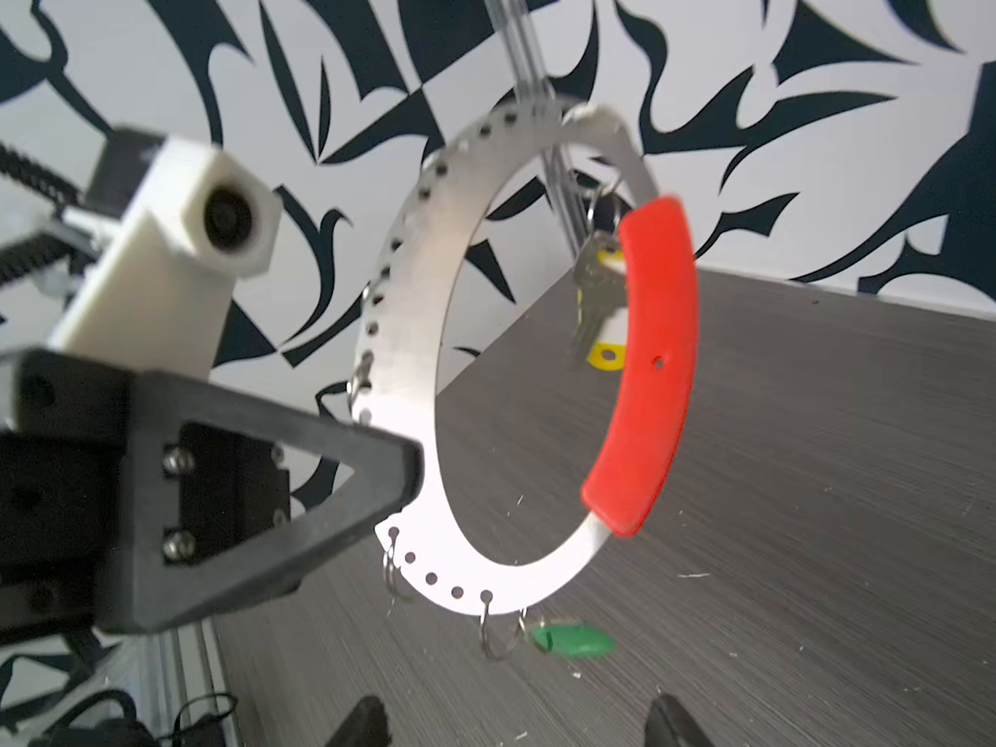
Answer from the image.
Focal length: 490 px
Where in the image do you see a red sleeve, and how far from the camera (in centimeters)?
(653, 361), 12.3 cm

